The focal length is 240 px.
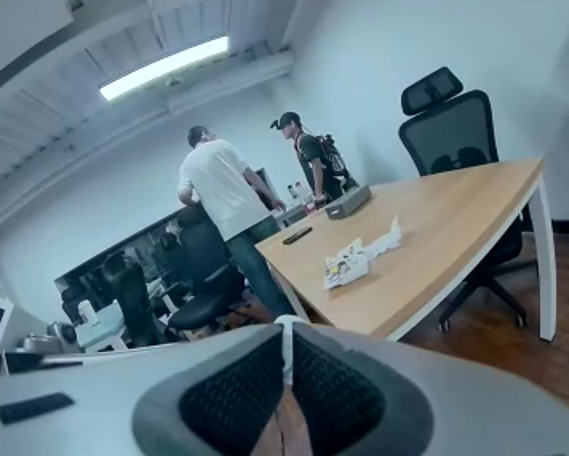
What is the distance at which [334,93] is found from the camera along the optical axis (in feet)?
7.944

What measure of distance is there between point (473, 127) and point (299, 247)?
1063 mm

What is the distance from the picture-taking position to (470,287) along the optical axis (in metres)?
1.071

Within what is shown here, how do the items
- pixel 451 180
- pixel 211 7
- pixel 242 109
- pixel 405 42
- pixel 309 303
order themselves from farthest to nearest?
1. pixel 242 109
2. pixel 211 7
3. pixel 405 42
4. pixel 451 180
5. pixel 309 303

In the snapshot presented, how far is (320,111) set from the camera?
9.434 ft

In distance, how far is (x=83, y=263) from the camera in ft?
9.587

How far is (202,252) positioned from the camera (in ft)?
5.202

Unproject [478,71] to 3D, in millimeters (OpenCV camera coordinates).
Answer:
(1188, -930, 1053)

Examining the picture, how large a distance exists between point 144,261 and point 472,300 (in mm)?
3634

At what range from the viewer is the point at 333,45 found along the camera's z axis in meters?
2.002

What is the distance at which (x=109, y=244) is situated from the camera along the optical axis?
2.975m

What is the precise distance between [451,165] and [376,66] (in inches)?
48.06

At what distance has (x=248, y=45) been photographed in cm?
283.3

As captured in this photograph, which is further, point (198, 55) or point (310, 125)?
point (310, 125)

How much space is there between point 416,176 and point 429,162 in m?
0.896

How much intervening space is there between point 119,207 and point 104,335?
92.00 inches

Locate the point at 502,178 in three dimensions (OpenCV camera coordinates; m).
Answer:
(0.637, -0.133, 0.553)

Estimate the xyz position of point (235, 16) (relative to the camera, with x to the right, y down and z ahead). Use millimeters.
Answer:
(-565, -2396, 2154)

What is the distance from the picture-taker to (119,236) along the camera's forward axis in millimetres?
2998

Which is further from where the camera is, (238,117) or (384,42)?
(238,117)

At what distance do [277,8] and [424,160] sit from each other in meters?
2.508

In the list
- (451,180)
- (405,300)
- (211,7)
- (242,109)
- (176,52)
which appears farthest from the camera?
(242,109)

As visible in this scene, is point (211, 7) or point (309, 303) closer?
point (309, 303)
